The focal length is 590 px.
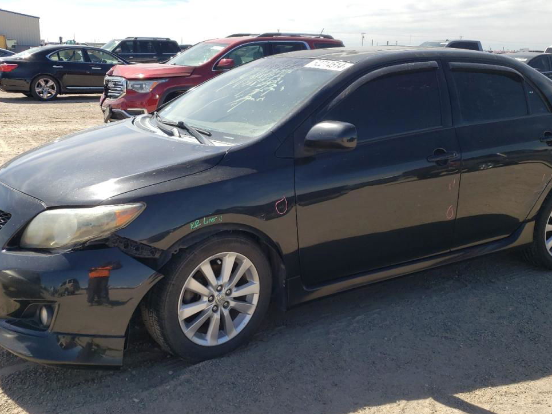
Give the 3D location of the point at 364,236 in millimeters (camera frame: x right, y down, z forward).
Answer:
(559, 186, 3690)

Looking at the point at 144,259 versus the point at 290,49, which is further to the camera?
the point at 290,49

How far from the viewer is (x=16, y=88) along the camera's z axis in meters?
16.4

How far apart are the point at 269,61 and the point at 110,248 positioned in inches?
88.7

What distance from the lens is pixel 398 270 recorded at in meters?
3.91

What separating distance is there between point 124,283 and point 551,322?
2.84 metres

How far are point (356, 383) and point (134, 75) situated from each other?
26.4 feet

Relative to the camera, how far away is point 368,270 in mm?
3796

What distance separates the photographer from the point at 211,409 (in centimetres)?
293

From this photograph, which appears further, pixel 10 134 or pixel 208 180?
pixel 10 134

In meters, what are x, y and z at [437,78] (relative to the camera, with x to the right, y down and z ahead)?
(1.12, -0.90, 4.07)

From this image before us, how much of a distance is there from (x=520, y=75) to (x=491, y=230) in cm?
123

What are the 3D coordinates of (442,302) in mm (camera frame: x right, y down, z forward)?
(1190, 681, 4182)

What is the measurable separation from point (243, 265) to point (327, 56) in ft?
5.71

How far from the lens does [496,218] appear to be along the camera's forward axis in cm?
431

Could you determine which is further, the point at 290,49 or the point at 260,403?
the point at 290,49

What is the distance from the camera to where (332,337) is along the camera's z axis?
366 cm

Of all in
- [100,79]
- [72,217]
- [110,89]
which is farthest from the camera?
[100,79]

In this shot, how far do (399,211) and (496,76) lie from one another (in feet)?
4.71

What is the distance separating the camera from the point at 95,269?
286cm

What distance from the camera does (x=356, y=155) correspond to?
11.9 ft

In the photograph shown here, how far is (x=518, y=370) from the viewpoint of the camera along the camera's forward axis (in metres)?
3.36

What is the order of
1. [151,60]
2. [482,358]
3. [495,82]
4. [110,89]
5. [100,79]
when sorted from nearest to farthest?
[482,358], [495,82], [110,89], [100,79], [151,60]
